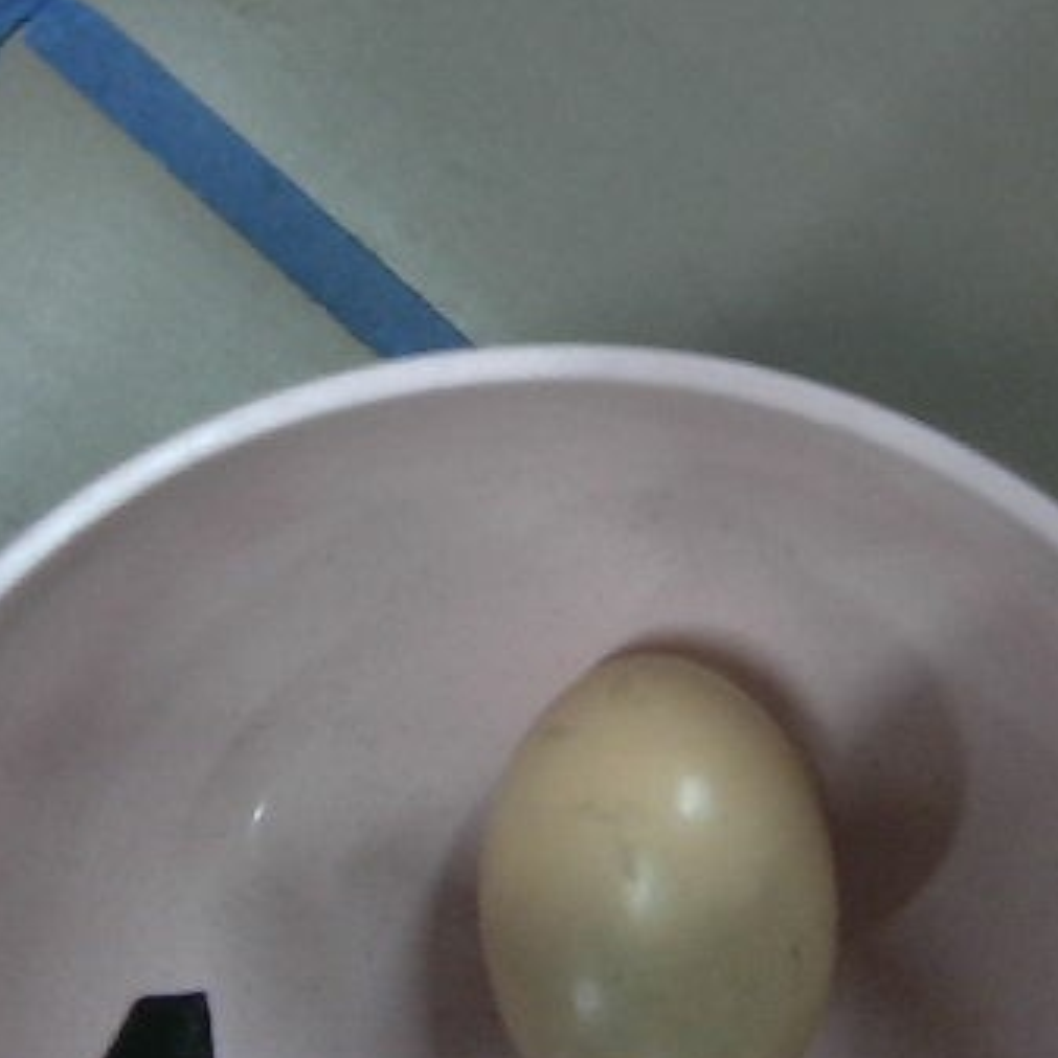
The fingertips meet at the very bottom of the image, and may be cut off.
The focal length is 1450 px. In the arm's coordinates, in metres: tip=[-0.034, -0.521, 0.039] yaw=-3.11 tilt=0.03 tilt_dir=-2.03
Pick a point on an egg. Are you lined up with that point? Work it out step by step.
Egg: at (657, 852)
Spot straight below the gripper: (648, 1025)
Gap right in the picture ≈ 0.002 m
Gap up in the picture ≈ 0.020 m
Picture right, in the arm's axes = (cos(yaw), sin(yaw)) = (cos(-3.11), sin(-3.11)) = (-1.000, -0.032)
Picture up, in the arm's axes = (-sin(yaw), cos(yaw)) = (0.032, -1.000)
Move = gap right × picture right + gap up × picture up = 0.002 × (-1.000, -0.032) + 0.020 × (0.032, -1.000) = (-0.001, -0.020) m
New position = tip + move = (-0.034, -0.521) + (-0.001, -0.020) = (-0.035, -0.541) m
Length of the move = √((-0.001)² + (-0.020)²) = 0.02002 m
Lined up (within 0.02 m)? 0.02002 ≥ 0.02, so no
